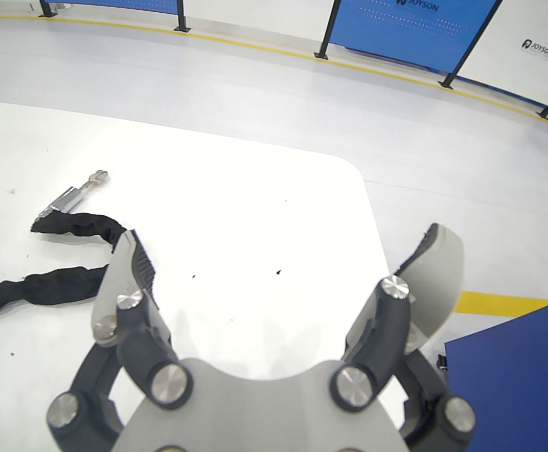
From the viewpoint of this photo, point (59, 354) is 19.3 cm away.
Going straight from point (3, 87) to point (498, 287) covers 308.9 cm.
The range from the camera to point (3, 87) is 138.2 cm.
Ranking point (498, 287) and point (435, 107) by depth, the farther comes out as point (435, 107).
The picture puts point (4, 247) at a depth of 23.5 cm.
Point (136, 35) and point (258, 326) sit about 289.5 cm from each other.
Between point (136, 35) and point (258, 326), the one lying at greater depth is point (136, 35).
